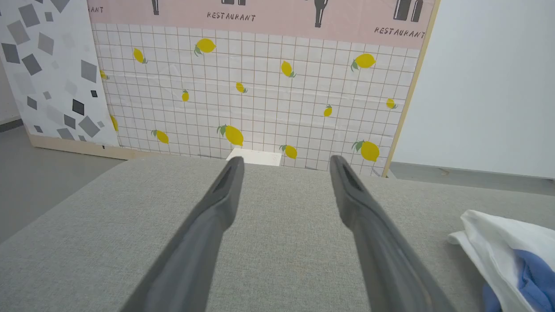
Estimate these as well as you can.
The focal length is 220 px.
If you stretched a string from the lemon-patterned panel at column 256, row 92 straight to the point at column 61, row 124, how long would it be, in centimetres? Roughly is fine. Somewhere around 105 centimetres.
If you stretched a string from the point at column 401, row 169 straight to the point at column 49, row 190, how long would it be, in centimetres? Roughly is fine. Somewhere around 169 centimetres.
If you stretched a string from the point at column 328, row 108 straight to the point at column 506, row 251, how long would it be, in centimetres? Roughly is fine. Somewhere around 73 centimetres.
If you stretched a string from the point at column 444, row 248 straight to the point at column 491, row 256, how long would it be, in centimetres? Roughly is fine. Somewhere around 6 centimetres.
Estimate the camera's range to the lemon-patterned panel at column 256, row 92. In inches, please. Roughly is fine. I'd estimate 35 inches.
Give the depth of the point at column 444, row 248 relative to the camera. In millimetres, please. 283 millimetres, roughly.
